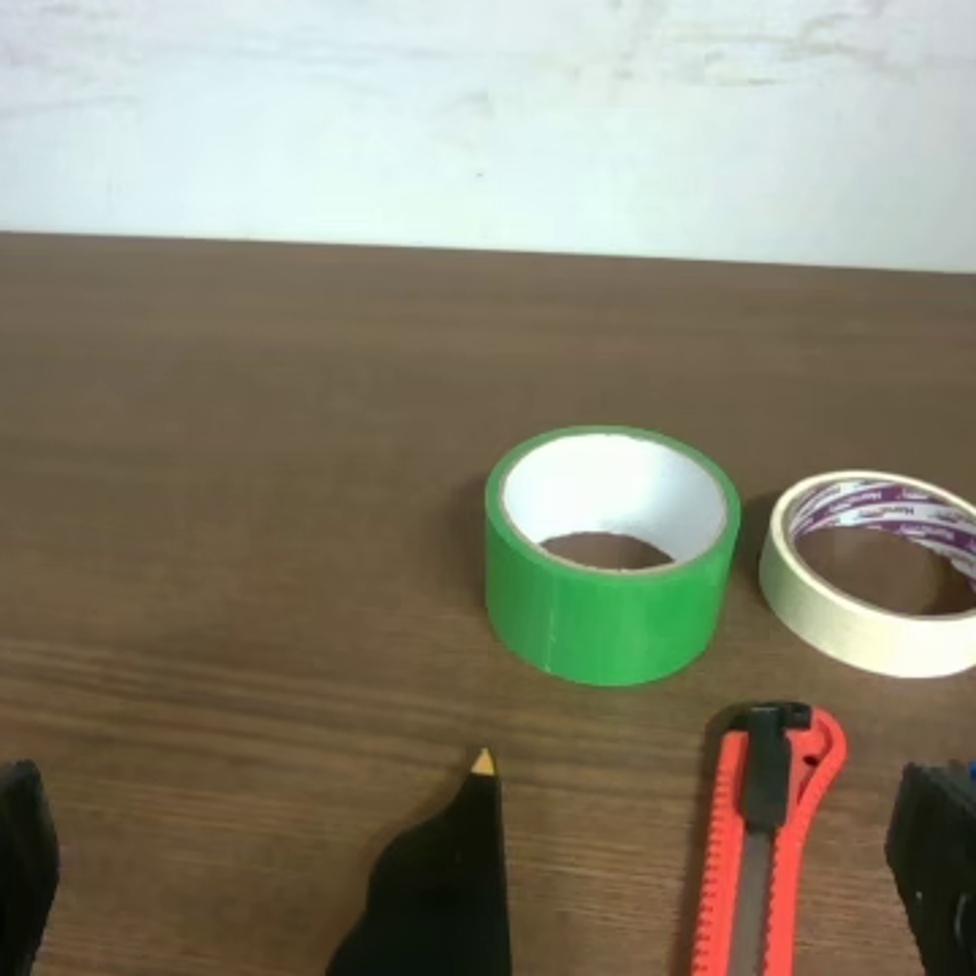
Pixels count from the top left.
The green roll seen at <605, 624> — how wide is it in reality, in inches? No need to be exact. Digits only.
3
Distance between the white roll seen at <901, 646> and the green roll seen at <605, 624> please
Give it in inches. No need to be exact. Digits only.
4
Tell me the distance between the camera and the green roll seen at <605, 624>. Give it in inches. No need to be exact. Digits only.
11
